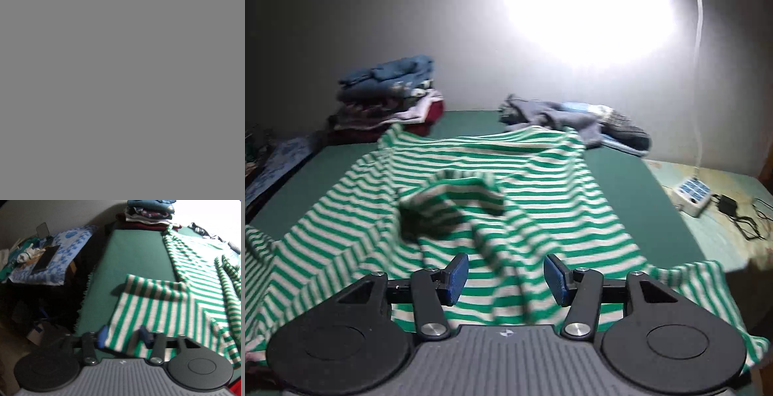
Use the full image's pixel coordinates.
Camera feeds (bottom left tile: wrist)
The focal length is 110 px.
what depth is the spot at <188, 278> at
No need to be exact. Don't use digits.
twenty-three centimetres
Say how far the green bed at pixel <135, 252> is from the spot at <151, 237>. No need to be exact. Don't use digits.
fifteen centimetres
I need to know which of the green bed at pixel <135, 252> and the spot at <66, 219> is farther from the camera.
the spot at <66, 219>
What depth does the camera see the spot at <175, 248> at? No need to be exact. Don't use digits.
thirty-two centimetres
